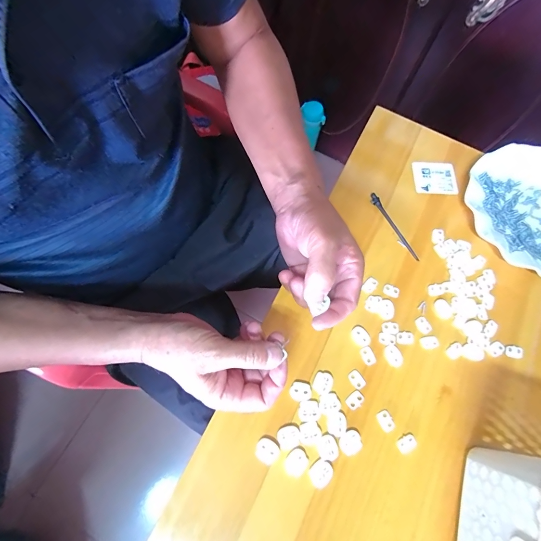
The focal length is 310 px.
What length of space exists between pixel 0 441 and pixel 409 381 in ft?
2.968

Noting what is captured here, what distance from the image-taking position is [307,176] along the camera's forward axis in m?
0.304

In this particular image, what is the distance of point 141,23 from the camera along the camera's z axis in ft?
0.735

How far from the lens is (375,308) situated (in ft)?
1.193

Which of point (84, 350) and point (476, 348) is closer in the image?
point (84, 350)

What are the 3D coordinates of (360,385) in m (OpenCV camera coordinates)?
(0.098, 0.126, 0.335)

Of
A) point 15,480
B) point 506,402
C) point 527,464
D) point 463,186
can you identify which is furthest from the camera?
point 15,480

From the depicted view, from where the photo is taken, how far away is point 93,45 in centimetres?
20.0

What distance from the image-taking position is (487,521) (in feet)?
0.858

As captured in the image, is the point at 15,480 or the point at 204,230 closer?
the point at 204,230

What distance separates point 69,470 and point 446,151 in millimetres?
1050

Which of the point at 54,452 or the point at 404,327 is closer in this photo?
the point at 404,327

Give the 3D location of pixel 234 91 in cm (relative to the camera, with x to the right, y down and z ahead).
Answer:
(-4.2, -20.7, 35.3)

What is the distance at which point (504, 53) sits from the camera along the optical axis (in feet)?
1.792

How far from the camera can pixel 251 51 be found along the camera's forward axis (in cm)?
33.0

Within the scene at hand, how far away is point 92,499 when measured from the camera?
2.421ft

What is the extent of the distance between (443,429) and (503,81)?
0.623 metres

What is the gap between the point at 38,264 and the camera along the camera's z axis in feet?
1.025

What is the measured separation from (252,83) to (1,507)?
1008 millimetres

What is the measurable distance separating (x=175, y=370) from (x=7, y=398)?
796 mm

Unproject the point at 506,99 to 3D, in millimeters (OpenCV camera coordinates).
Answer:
(443, -321, 573)

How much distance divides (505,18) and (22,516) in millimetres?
1372

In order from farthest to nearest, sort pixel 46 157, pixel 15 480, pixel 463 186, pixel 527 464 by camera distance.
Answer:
pixel 15 480 → pixel 463 186 → pixel 527 464 → pixel 46 157
